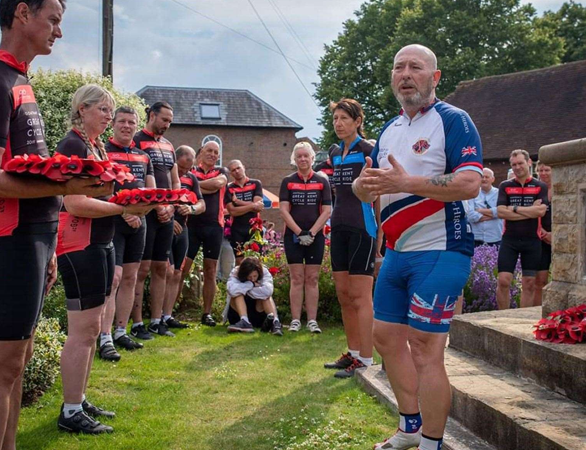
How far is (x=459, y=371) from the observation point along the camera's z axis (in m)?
5.08

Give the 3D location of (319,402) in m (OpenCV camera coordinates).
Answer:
(0.22, 1.47, 5.34)

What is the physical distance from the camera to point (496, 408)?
397 centimetres

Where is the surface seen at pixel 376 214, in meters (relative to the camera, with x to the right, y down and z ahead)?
(0.87, -0.11, 6.75)

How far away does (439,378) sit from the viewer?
362cm

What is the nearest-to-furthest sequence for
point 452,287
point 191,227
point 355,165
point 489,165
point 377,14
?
point 452,287 → point 355,165 → point 191,227 → point 489,165 → point 377,14

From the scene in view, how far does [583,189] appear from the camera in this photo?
542 cm

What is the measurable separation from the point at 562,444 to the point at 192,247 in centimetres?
693

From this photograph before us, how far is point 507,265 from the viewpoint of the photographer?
8.59 meters

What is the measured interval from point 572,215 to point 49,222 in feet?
14.1

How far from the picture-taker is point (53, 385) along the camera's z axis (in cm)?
566

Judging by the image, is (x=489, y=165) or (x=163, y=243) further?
(x=489, y=165)

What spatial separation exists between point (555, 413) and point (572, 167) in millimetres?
2521

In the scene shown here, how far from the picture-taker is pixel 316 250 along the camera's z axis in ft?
28.9

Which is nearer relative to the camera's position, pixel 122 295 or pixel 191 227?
pixel 122 295

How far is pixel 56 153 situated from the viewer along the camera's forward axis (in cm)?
376

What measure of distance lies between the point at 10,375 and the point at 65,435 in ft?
5.10

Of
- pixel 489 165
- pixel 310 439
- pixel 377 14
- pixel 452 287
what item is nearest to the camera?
pixel 452 287

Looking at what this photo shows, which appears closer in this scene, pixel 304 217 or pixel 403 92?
pixel 403 92

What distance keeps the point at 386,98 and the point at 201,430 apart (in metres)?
31.3

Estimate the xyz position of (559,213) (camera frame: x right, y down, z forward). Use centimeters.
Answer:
(240, -11, 576)

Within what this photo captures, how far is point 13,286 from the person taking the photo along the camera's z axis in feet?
10.0

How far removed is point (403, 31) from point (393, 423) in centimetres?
3302
